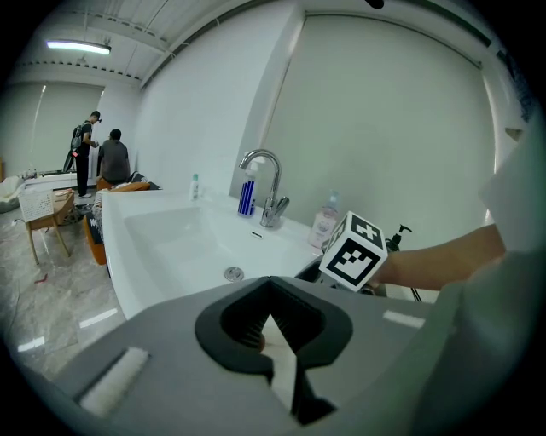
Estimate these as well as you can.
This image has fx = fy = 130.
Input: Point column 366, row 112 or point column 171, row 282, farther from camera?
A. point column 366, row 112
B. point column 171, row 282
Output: A
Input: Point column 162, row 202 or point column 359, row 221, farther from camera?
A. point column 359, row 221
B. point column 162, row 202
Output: B
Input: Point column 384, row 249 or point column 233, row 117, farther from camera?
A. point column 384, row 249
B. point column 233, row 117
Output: B
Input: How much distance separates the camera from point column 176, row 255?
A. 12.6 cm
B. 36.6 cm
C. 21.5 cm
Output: B
